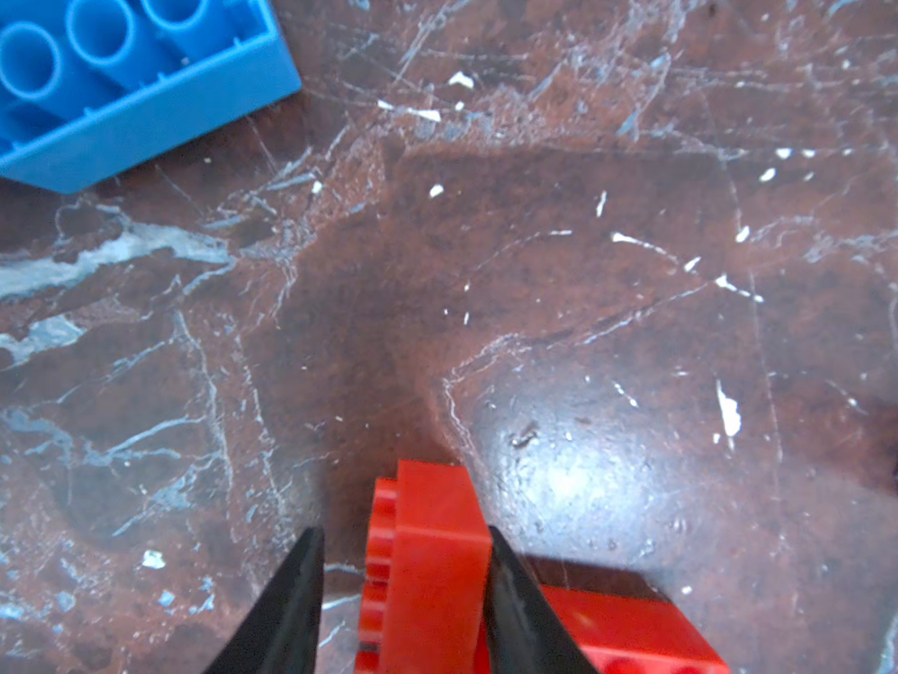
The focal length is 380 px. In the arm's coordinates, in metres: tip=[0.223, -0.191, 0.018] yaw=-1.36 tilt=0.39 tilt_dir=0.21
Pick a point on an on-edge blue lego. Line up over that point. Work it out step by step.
On-edge blue lego: pixel (82, 85)
Where the gripper would land: (397, 554)
Offset right in the picture ≈ -0.064 m
Offset up in the picture ≈ 0.101 m
Picture right, in the arm's axes = (cos(yaw), sin(yaw)) = (cos(-1.36), sin(-1.36)) = (0.209, -0.978)
Picture up, in the arm's axes = (-sin(yaw), cos(yaw)) = (0.978, 0.209)
Move = offset right × picture right + offset up × picture up = -0.064 × (0.209, -0.978) + 0.101 × (0.978, 0.209) = (0.085, 0.084) m
Target = tip + move = (0.223, -0.191) + (0.085, 0.084) = (0.308, -0.107) m
Distance to move = √(0.085² + 0.084²) = 0.120 m
Lined up before the move (within 0.02 m)? 0.120 ≥ 0.02, so no
